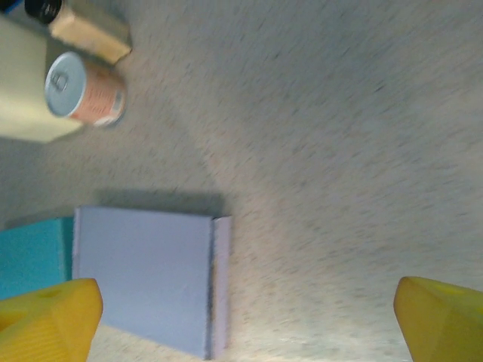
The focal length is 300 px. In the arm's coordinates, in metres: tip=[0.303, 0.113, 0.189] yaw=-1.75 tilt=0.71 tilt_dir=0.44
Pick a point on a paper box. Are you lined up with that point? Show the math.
Paper box: at (144, 279)
Spot straight below the gripper: (340, 243)
Error right in the image ~ -0.192 m
Error up in the image ~ -0.041 m
Image right, in the arm's axes = (cos(yaw), sin(yaw)) = (cos(-1.75), sin(-1.75)) = (-0.178, -0.984)
Image up, in the arm's axes = (-sin(yaw), cos(yaw)) = (0.984, -0.178)
Move = error right * image right + error up * image up = -0.192 * (-0.178, -0.984) + (-0.041) * (0.984, -0.178) = (-0.006, 0.196) m
Goal = tip + move = (0.303, 0.113) + (-0.006, 0.196) = (0.297, 0.309) m
Length of the move = sqrt((-0.006)**2 + 0.196**2) = 0.196 m
Lined up (within 0.02 m)? 0.196 >= 0.02, so no
